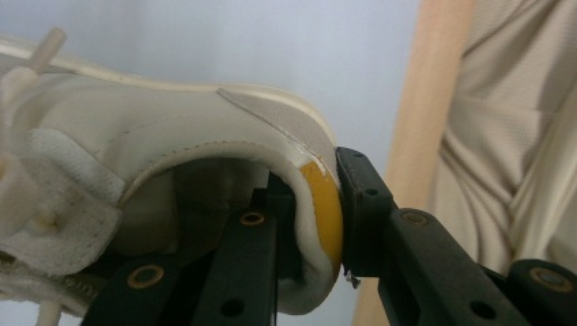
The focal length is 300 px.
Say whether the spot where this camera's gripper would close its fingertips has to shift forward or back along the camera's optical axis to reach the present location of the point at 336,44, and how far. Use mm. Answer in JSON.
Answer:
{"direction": "forward", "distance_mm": 39}

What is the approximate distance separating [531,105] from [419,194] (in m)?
0.127

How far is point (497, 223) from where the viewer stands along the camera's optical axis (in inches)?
9.88

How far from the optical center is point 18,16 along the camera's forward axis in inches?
5.38

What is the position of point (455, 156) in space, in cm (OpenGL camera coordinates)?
(14.7, 0.6, -26.0)

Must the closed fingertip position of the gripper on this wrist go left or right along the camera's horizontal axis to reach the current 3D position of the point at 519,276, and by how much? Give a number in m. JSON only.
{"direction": "right", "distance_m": 0.036}

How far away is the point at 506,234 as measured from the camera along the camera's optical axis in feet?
0.817

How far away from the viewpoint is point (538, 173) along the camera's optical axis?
0.749ft

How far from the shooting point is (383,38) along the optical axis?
154 millimetres

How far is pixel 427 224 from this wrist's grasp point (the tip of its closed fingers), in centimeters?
5.0

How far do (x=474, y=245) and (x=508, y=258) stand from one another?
0.093 ft

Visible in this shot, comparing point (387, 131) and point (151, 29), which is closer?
point (151, 29)

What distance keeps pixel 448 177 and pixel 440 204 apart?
0.026 metres

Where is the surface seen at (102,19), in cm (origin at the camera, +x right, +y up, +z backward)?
(-8.9, 6.9, -14.0)

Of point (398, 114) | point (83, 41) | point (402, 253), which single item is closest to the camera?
point (402, 253)

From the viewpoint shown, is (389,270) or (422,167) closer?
(389,270)

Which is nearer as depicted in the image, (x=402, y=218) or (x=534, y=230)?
(x=402, y=218)

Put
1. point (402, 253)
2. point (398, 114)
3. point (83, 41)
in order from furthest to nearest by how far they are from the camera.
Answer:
point (398, 114) → point (83, 41) → point (402, 253)

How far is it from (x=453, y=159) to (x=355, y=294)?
0.154 m

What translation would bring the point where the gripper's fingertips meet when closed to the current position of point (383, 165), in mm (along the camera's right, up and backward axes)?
(45, 6, -56)

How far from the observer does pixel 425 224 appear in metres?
0.070

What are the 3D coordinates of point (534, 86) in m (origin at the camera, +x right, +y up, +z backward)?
(0.194, 0.061, -0.231)

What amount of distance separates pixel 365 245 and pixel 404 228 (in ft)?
0.040

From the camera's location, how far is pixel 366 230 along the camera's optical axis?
2.94 inches

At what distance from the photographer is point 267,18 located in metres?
0.147

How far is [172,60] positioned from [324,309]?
17.1 cm

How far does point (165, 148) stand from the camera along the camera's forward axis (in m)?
0.067
